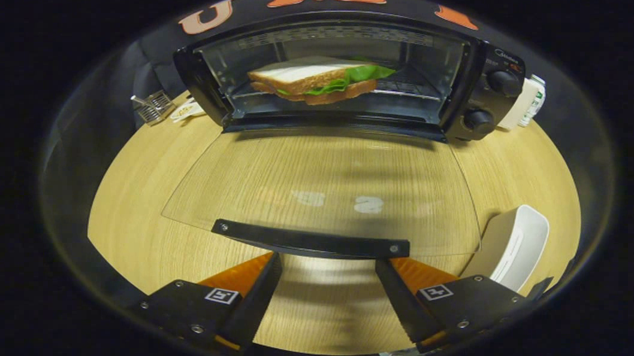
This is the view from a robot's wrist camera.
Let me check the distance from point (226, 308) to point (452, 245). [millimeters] 189
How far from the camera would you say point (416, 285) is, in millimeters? 82
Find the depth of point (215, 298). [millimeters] 66
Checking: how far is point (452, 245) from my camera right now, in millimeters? 144
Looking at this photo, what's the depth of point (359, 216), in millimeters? 179
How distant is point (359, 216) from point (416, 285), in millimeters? 102
